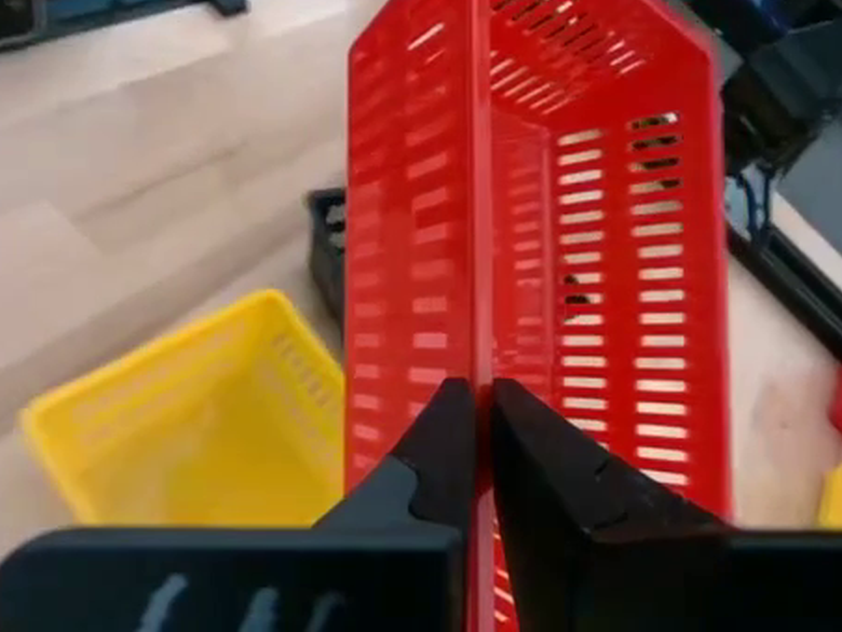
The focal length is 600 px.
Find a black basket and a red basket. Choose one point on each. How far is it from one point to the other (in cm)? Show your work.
Black basket: pixel (326, 202), depth ≈ 31.5 cm
Red basket: pixel (537, 248), depth ≈ 20.0 cm
Difference in the image plane ≈ 9.4 cm
Depth difference = 31.5 - 20.0 = 11.5 cm
Total distance = √(difference in the image plane² + depth difference²) = √(9.4² + 11.5²) = 14.9 cm
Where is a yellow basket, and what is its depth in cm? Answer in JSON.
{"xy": [189, 437], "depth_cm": 27.4}
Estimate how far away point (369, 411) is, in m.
0.135
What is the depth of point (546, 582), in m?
0.069
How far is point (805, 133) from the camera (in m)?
0.498
